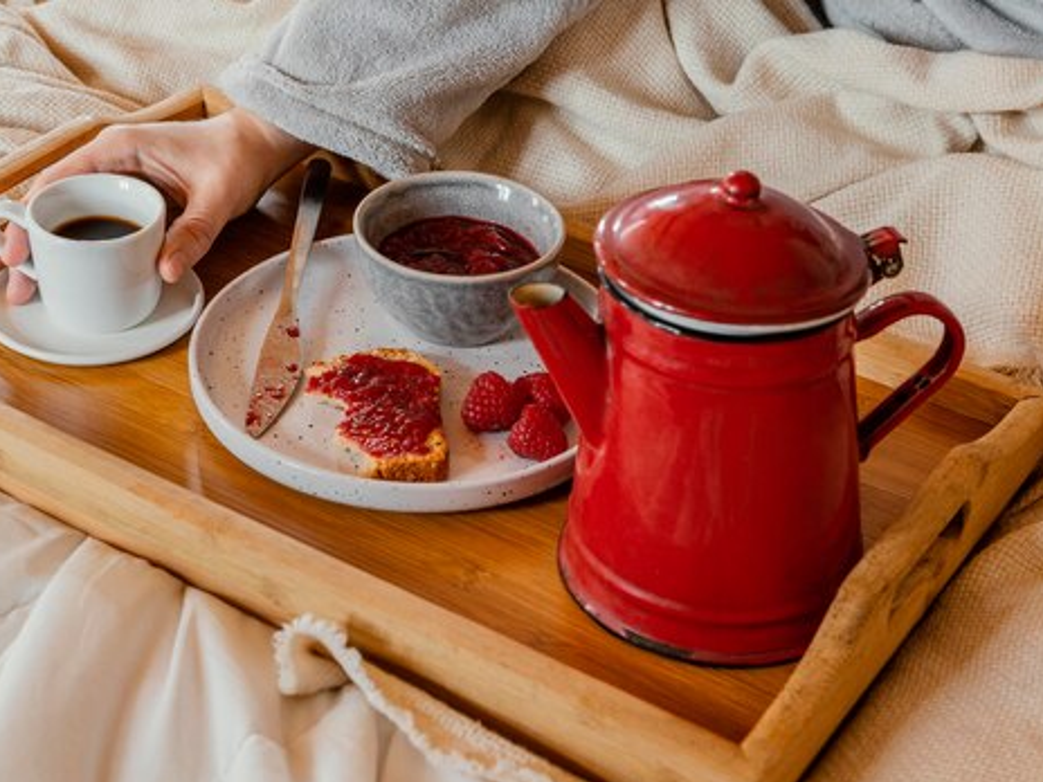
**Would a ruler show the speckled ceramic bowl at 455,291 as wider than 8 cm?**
yes

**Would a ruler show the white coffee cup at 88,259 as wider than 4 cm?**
yes

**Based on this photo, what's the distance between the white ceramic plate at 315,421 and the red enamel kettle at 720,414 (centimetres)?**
25.8

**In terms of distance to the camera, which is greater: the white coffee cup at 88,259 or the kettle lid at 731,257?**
white coffee cup

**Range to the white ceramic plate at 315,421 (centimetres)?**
113.0

